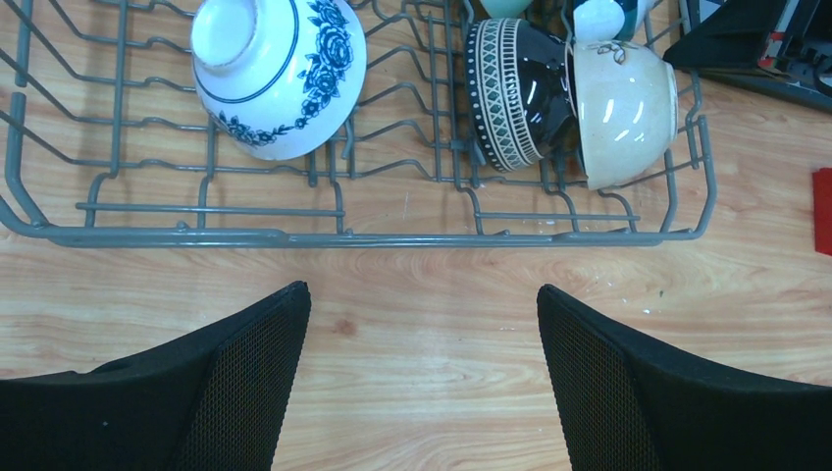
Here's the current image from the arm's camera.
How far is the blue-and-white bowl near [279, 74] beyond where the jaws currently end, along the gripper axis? About 13.4 centimeters.
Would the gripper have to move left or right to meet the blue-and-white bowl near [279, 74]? Pretty sure it's left.
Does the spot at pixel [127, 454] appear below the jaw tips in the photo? Yes.
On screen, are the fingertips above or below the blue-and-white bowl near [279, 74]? The fingertips appear below the blue-and-white bowl near [279, 74] in the image.
